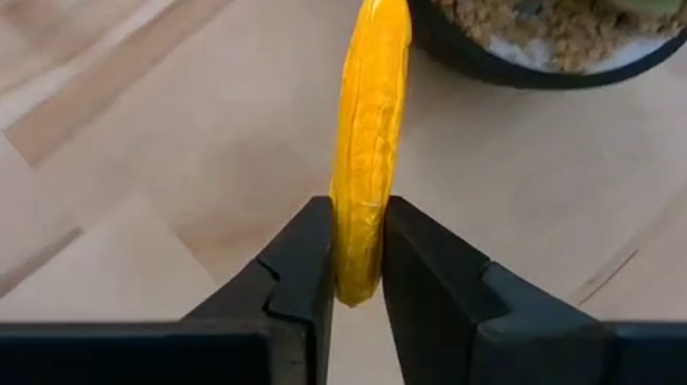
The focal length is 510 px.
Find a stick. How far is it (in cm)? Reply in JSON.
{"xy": [372, 124], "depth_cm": 9.8}
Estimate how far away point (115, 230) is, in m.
0.172
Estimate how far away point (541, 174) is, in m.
0.191
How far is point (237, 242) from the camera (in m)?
0.177
